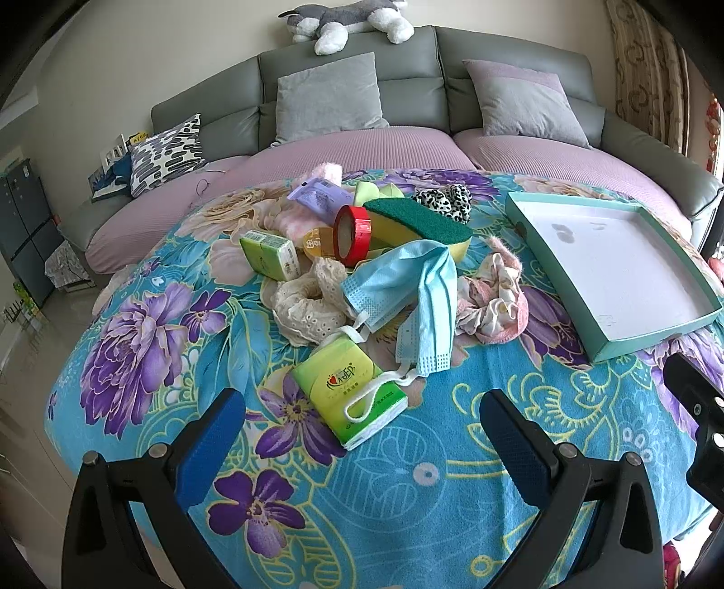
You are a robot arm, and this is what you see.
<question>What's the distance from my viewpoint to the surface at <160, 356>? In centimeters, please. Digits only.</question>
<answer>22.4</answer>
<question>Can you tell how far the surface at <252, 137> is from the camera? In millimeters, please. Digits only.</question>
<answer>970</answer>
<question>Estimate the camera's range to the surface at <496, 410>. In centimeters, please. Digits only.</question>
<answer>9.1</answer>
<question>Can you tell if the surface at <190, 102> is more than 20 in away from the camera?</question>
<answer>Yes</answer>
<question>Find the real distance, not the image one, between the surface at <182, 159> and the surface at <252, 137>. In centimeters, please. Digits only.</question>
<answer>32.4</answer>
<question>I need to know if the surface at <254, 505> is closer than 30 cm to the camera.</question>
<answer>Yes</answer>
